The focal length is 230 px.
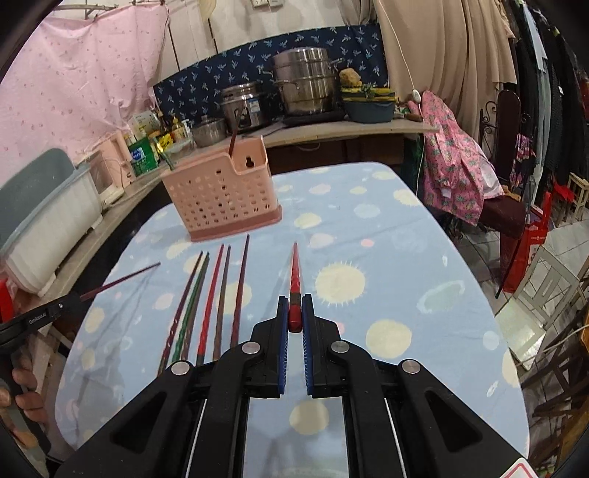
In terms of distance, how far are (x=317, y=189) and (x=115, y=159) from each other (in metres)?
0.83

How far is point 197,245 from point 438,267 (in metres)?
0.40

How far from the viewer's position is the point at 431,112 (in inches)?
31.44

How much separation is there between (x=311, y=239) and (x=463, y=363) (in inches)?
10.48

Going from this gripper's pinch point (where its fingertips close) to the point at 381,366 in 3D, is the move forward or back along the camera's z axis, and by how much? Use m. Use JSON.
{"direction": "back", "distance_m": 0.062}

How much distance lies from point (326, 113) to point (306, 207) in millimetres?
698

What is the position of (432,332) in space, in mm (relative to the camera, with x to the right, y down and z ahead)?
(141, 88, 193)

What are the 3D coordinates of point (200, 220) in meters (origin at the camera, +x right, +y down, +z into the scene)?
(-0.172, -0.049, 0.388)

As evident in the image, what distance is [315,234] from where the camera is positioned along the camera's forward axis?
1.160 ft

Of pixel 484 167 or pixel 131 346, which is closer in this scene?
pixel 131 346

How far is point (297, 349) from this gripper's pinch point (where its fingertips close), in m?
0.11

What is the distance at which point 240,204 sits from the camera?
0.38 meters

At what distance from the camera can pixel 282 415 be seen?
166mm

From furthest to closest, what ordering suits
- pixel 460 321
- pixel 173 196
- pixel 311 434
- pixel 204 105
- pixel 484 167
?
pixel 204 105 → pixel 484 167 → pixel 173 196 → pixel 460 321 → pixel 311 434

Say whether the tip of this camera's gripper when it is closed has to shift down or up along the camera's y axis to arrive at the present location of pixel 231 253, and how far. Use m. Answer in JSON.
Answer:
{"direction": "up", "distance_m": 0.027}

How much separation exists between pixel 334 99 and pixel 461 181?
0.68 metres

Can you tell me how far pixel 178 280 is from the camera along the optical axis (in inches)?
13.21

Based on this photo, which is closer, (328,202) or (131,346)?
(131,346)

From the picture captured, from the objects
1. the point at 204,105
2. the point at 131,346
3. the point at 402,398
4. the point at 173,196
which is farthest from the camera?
the point at 204,105

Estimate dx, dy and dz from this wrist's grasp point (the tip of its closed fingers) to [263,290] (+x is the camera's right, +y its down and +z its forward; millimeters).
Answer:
(-43, 19, 159)

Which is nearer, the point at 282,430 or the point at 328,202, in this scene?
the point at 282,430

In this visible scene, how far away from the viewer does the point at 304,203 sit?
433mm

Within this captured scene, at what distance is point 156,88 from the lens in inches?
39.67

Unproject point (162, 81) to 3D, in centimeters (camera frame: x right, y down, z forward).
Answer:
(-85.8, -106.3, 98.1)

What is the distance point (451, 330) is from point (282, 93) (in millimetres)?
1051

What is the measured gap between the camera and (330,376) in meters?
0.06

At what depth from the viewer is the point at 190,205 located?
1.221ft
